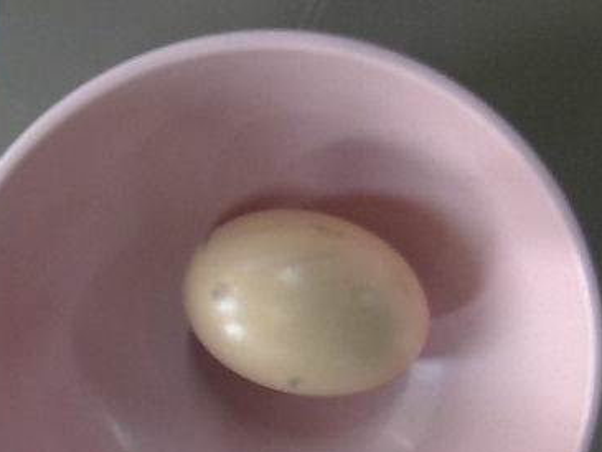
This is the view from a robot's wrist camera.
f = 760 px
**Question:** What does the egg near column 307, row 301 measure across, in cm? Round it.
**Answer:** About 6 cm

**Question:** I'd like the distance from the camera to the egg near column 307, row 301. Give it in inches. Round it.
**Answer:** About 7 in

